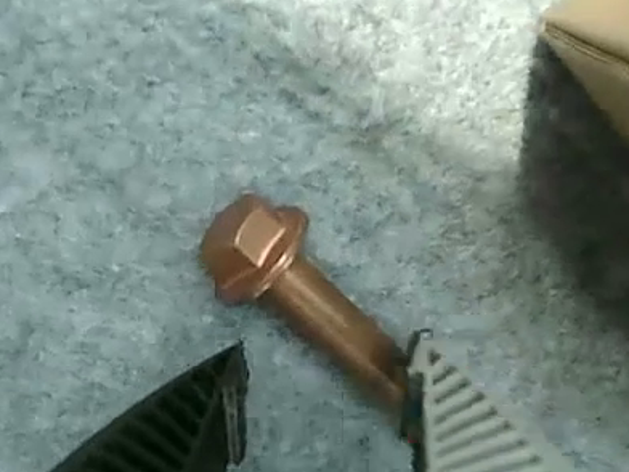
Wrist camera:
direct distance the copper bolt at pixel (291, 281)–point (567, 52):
0.056m
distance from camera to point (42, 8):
0.117m
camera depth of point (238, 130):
0.125m
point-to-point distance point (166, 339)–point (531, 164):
0.075m
